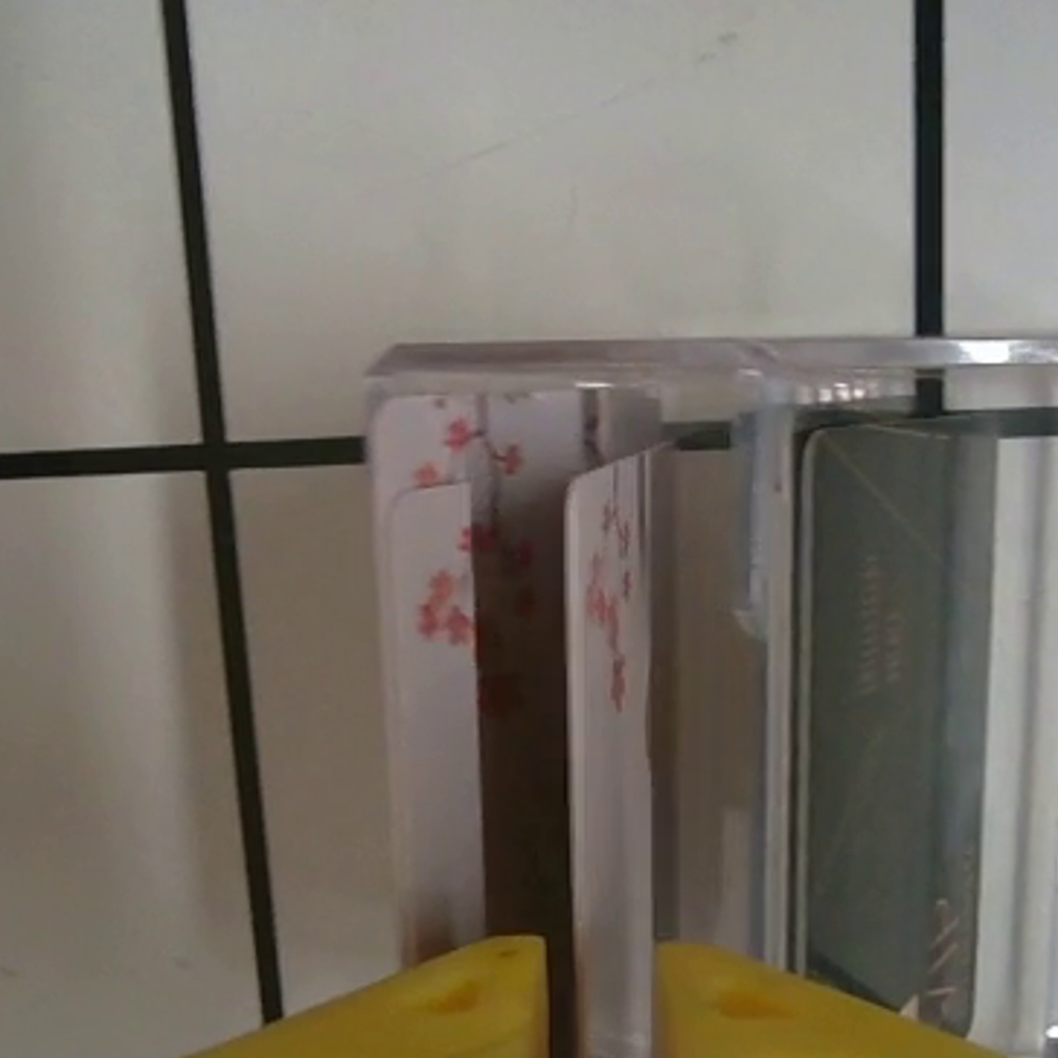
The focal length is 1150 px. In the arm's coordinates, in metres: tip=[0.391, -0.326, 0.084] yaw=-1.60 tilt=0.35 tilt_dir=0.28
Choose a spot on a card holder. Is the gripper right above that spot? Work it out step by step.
Card holder: pixel (815, 812)
Spot straight below the gripper: (650, 749)
Error right in the image ~ 0.019 m
Error up in the image ~ 0.010 m (as if seen from straight overhead; perspective puts the point's pixel below the landing spot)
Image right, in the arm's axes = (cos(yaw), sin(yaw)) = (cos(-1.60), sin(-1.60)) = (-0.029, -1.000)
Image up, in the arm's axes = (-sin(yaw), cos(yaw)) = (1.000, -0.029)
Move = error right * image right + error up * image up = 0.019 * (-0.029, -1.000) + 0.010 * (1.000, -0.029) = (0.009, -0.019) m
Goal = tip + move = (0.391, -0.326) + (0.009, -0.019) = (0.400, -0.345) m
Length of the move = sqrt(0.009**2 + (-0.019)**2) = 0.021 m
Lined up (within 0.02 m)? 0.021 >= 0.02, so no
